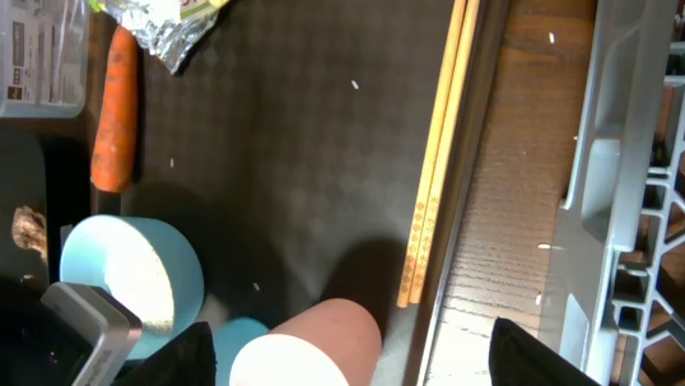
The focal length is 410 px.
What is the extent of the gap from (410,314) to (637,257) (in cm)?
13.7

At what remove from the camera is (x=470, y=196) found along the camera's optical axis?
0.255 m

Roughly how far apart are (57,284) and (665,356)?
31.6 cm

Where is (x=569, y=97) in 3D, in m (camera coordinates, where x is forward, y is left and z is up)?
(0.230, -0.129, 0.054)

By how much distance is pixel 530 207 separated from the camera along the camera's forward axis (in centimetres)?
24.4

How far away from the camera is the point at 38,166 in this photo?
15.78 inches

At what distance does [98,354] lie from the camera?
172mm

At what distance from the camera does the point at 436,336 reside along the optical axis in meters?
0.274

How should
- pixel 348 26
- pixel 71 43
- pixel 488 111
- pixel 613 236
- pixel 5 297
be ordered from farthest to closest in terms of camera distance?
pixel 5 297 > pixel 71 43 > pixel 348 26 > pixel 488 111 > pixel 613 236

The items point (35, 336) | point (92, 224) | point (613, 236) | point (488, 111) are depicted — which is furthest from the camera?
point (92, 224)

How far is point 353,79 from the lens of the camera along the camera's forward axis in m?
0.273

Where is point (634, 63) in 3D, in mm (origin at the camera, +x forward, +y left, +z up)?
(137, -99, 44)

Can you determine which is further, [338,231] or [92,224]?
[92,224]

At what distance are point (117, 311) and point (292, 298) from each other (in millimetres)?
140

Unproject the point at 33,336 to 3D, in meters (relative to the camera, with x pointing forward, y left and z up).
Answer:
(0.178, 0.132, -0.062)

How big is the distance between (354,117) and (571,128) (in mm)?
131

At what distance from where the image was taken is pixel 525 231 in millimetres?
247

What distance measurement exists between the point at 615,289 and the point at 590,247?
8.6cm

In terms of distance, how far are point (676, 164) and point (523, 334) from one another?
175mm

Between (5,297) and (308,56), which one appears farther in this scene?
(5,297)

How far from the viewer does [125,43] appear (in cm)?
32.6

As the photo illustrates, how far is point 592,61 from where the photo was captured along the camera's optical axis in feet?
0.633

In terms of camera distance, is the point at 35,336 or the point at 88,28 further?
the point at 88,28
